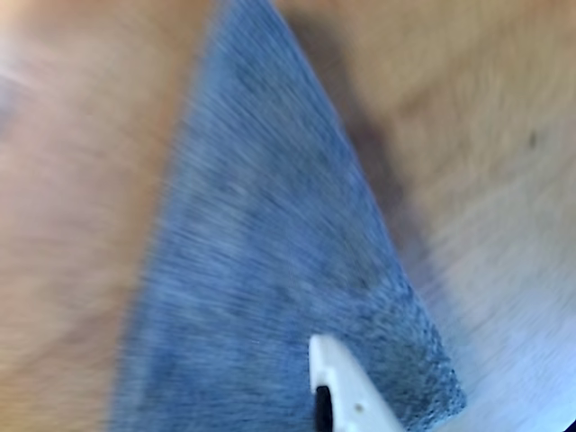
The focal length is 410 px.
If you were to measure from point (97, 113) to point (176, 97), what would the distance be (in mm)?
34

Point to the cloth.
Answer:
[270, 270]

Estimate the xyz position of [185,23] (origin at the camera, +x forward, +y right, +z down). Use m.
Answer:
(0.153, -0.039, -0.074)

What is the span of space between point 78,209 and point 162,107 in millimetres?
54

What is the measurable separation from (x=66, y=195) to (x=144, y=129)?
0.043 metres

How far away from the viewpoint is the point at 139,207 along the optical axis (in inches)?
6.13

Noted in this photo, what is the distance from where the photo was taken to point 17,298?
0.151 meters

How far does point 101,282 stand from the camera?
0.154m

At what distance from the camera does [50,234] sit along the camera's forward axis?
0.151 m

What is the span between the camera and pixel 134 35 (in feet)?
0.498

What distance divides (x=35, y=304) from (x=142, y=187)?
0.075 m

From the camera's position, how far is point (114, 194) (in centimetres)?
15.4

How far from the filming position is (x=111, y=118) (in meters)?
0.153

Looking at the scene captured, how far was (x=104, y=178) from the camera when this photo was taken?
0.504 feet

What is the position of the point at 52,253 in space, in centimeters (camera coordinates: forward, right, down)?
(15.1, -9.6, 2.1)
